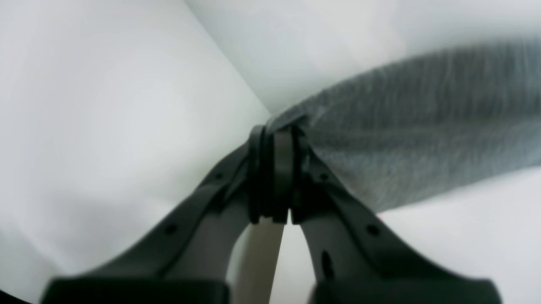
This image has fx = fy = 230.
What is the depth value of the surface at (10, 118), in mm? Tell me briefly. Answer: The surface at (10, 118) is at a depth of 261 millimeters.
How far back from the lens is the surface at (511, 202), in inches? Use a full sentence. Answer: Looking through the camera, the surface at (511, 202) is about 13.8 inches away.
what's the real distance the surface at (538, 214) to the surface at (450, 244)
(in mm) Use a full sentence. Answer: The segment joining the surface at (538, 214) and the surface at (450, 244) has a length of 125 millimeters.
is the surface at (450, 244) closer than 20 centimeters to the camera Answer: No.
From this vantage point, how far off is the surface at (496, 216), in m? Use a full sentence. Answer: The range from the camera to the surface at (496, 216) is 0.357 meters.
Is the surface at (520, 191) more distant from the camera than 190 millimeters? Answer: Yes.
